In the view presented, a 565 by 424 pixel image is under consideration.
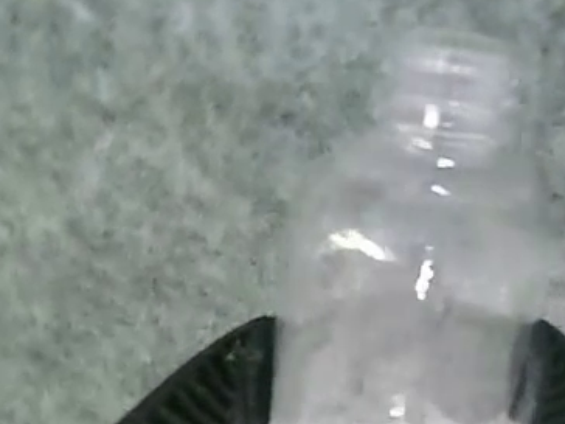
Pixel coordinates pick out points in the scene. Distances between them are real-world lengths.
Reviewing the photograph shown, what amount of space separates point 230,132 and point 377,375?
0.185 feet

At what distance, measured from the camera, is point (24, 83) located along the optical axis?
0.459 feet

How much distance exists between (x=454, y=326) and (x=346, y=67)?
0.177 ft

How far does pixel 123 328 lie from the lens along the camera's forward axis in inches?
6.23

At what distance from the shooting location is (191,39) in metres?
0.132

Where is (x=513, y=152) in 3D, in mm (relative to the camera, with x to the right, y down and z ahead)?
(45, -12, 132)

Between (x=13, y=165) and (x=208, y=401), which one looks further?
(x=13, y=165)

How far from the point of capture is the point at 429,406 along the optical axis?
139 mm

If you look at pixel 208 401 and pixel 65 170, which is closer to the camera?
pixel 208 401

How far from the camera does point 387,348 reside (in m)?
0.138

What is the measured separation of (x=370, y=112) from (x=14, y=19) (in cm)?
6.6

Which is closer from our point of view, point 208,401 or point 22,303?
point 208,401

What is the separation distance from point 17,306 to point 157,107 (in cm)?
5.6

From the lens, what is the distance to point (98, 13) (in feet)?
0.436

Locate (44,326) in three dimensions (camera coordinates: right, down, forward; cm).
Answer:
(-5.1, 2.5, 16.0)

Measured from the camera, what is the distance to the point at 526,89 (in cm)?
12.7

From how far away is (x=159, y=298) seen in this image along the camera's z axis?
6.07 inches

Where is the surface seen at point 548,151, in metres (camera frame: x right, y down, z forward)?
(0.051, -0.012, 0.131)

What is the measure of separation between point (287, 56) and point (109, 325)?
71mm

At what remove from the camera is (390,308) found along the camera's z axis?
13.5 centimetres

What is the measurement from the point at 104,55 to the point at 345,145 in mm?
47
